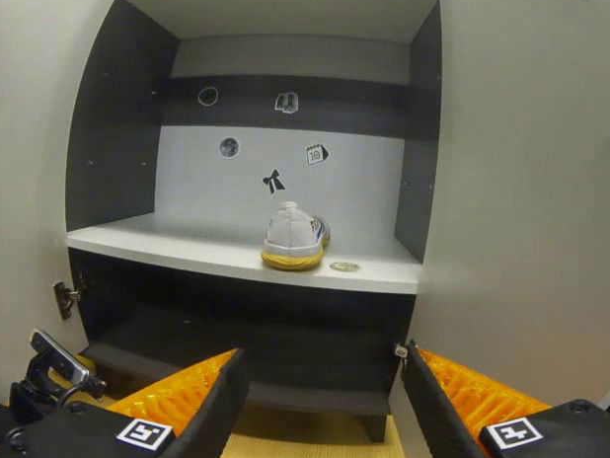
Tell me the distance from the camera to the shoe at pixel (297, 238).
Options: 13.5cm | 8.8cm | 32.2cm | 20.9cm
32.2cm
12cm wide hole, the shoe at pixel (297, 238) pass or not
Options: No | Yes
Yes
